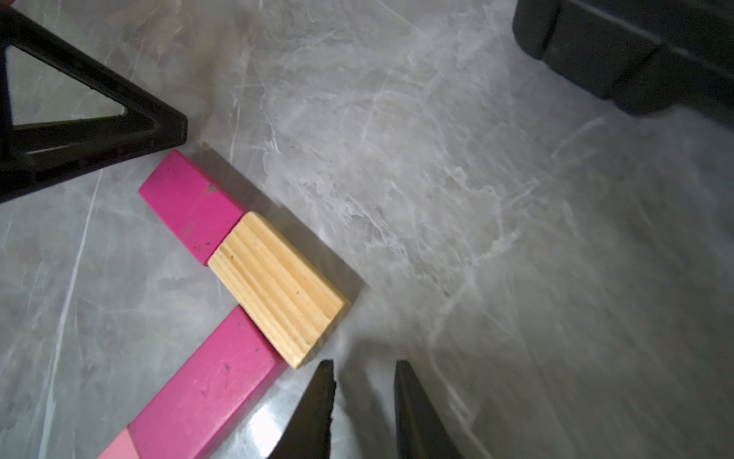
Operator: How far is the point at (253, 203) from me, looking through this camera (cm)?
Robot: 13.4cm.
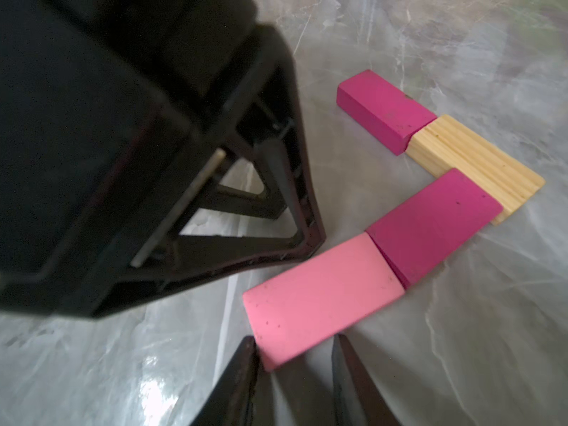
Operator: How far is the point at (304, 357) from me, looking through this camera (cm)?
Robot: 9.8cm.
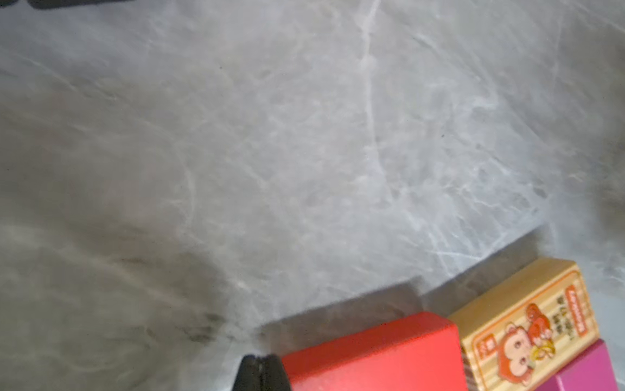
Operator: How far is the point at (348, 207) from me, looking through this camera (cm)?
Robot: 13.3cm.
